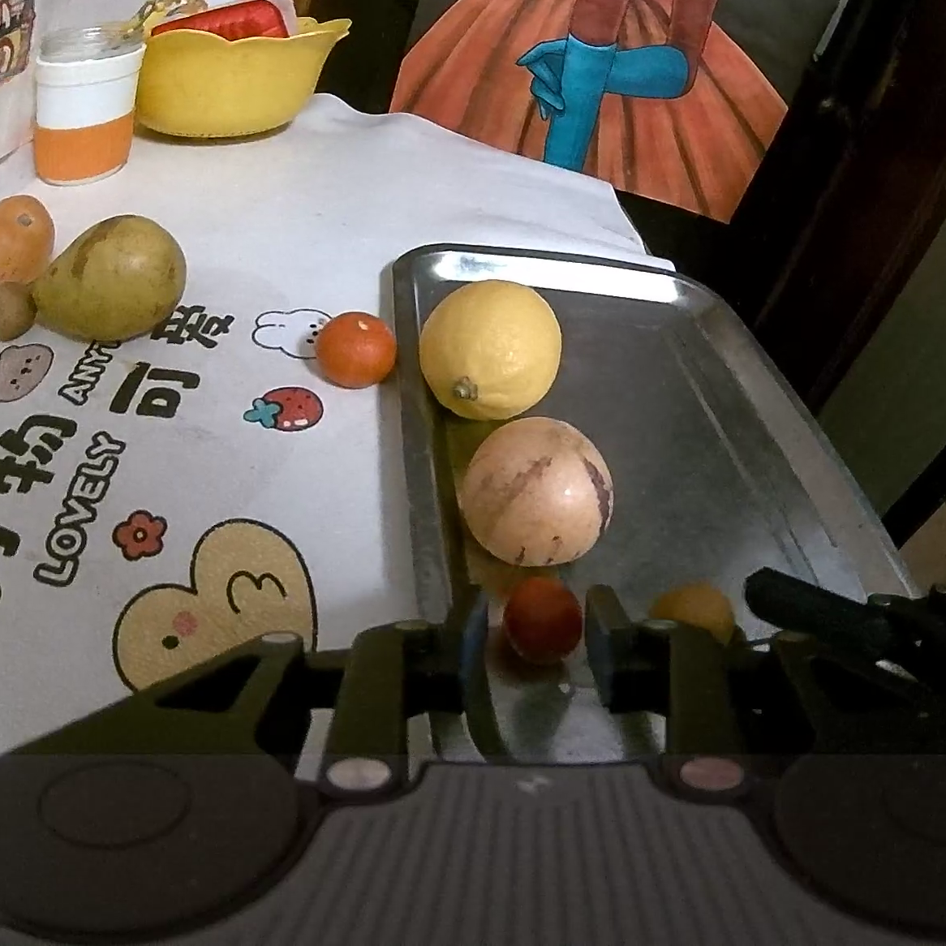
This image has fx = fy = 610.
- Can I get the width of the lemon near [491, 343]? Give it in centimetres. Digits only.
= 5.4
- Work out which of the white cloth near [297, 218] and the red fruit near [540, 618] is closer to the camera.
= red fruit
